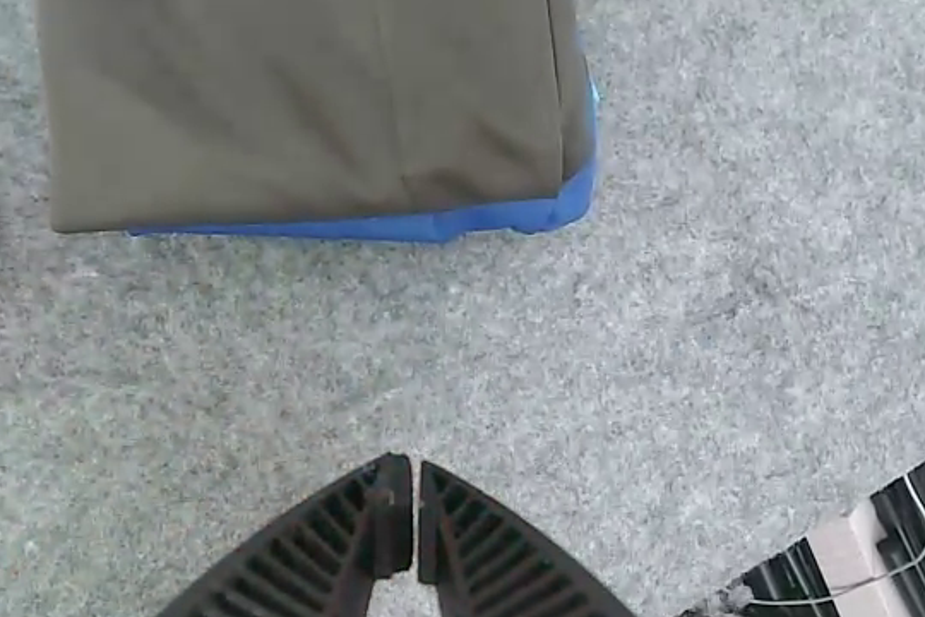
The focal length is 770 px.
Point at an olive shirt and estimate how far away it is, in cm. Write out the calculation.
Location: (300, 71)
Edge pixels: (47, 91), (595, 91)
Apparent span = 595 - 47 = 548 px
True span ≈ 15.0 cm
Distance from the camera = focal length × true span / apparent span = 770 × 15.0 / 548 = 21.1 cm
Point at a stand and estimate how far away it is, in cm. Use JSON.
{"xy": [898, 578], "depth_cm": 96.5}
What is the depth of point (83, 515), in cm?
25.1
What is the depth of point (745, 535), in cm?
31.4
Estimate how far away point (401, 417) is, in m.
0.277
